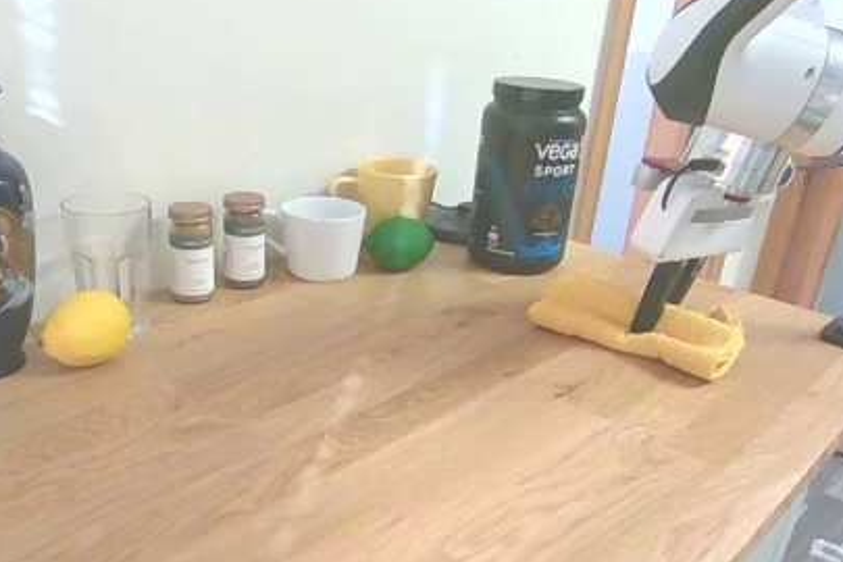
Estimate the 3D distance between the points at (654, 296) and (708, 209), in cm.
10.8
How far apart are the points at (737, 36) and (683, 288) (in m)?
0.301
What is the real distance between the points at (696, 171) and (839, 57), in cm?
14.5
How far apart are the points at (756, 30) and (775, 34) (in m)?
0.044
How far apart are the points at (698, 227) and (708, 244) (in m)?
0.045
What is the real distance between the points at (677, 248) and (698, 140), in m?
0.106
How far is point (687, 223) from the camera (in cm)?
74.4
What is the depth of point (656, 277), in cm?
82.6
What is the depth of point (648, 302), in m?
0.842
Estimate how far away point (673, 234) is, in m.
0.736
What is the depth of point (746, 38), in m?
0.599
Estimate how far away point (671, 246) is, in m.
0.747
